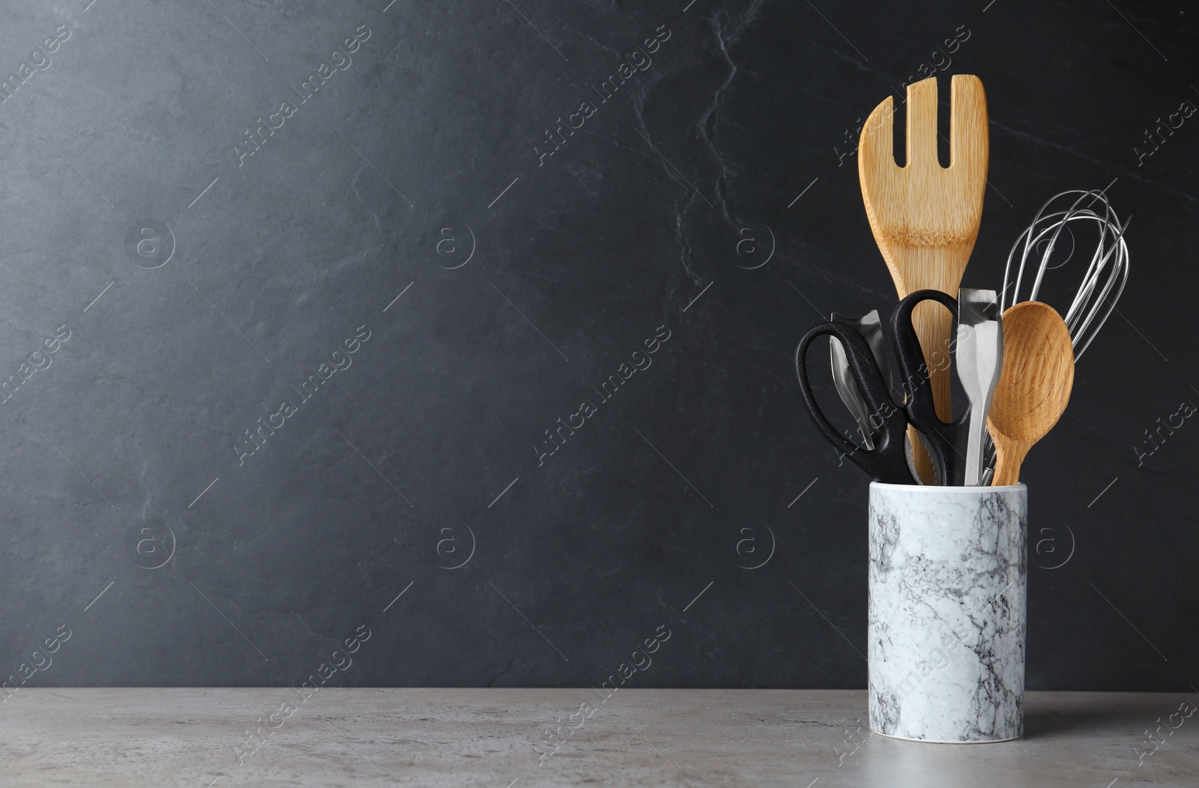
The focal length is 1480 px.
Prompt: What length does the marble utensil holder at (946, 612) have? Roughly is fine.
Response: About 0.15 m

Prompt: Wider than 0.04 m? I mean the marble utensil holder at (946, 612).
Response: Yes

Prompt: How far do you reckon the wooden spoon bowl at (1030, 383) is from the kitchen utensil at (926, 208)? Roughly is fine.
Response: About 0.12 m

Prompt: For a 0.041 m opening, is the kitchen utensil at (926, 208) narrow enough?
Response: No

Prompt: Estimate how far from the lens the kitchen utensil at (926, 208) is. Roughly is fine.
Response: About 0.89 m

